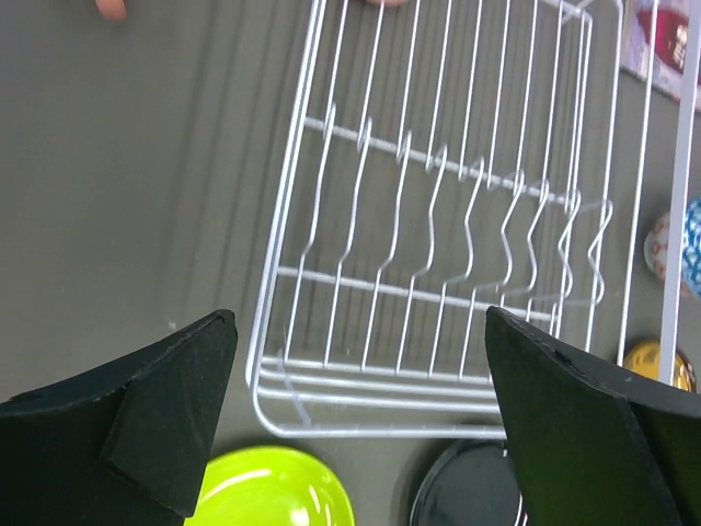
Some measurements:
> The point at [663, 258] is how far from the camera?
Its depth is about 45 cm.
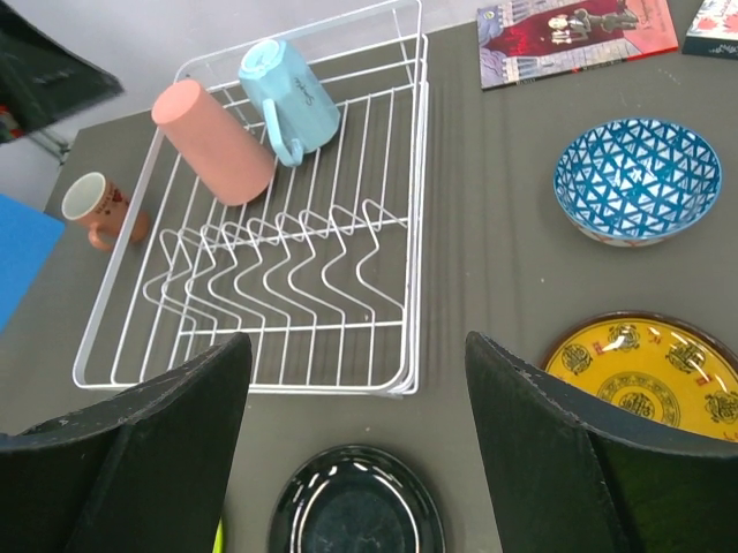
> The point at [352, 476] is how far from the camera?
Its depth is about 38 cm.
